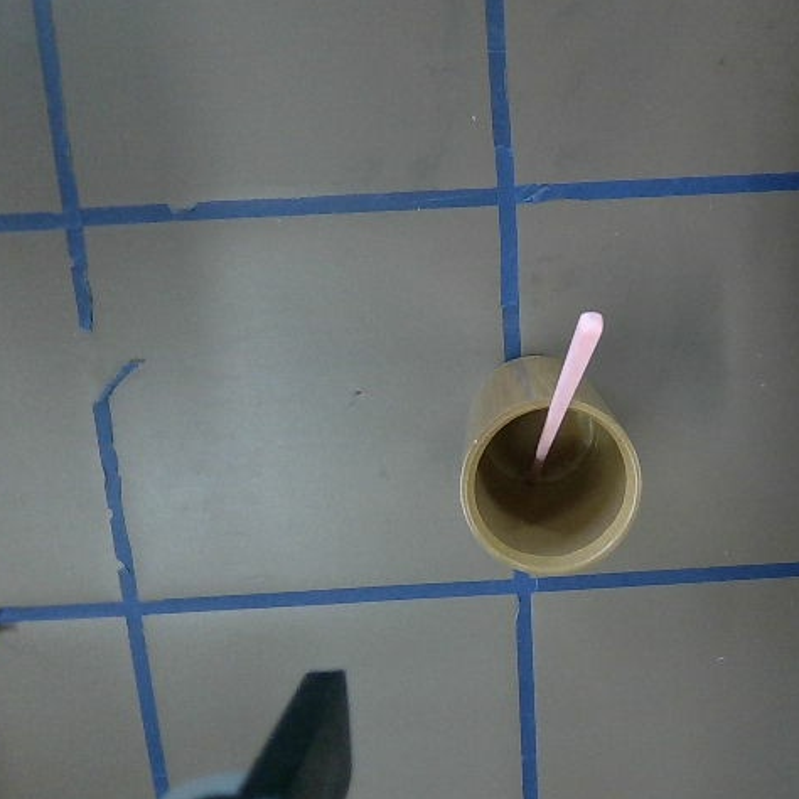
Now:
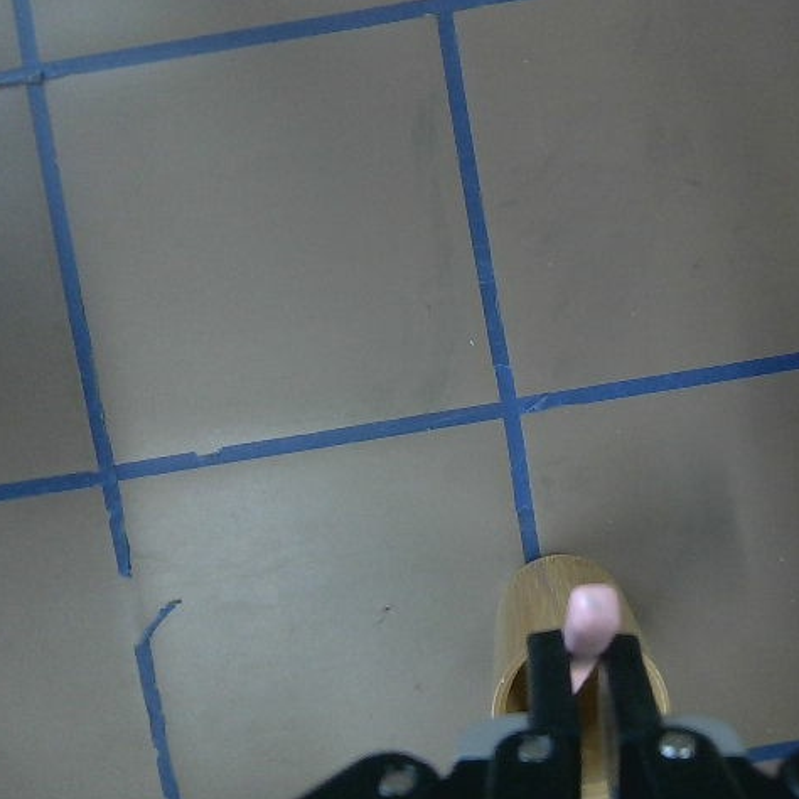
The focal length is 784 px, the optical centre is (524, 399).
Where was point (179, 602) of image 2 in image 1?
[142, 362]
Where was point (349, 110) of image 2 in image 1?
out of view
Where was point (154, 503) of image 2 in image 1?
[121, 253]
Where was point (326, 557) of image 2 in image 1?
[299, 331]
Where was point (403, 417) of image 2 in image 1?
[393, 191]
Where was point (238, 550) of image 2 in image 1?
[207, 314]
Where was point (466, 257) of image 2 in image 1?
[476, 20]
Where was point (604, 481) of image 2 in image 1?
[595, 284]
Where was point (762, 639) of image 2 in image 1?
[732, 463]
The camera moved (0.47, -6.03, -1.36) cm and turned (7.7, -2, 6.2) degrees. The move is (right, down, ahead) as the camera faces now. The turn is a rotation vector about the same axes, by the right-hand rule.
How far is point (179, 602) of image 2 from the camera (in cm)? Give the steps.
Match in image 1: (142, 362)
Lens distortion: small
Without the rotation = (142, 362) rotated by (-7.7, 2, -6.2) degrees = (177, 507)
Parallax in y = 507 − 602 = -95 px
Pixels from centre = 507 − 399 = 108 px
Depth = (focal length × move down − pixels from centre × move ahead) / parallax = (784 × (-6.03) − 108 × (-1.36)) / (-95) = (-4727.52 − (-146.88)) / (-95) = -4580.64 / (-95) = 48.2 cm
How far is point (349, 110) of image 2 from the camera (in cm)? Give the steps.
Match in image 1: out of view, so can't triangulate
Depth ≈ 45.7 cm
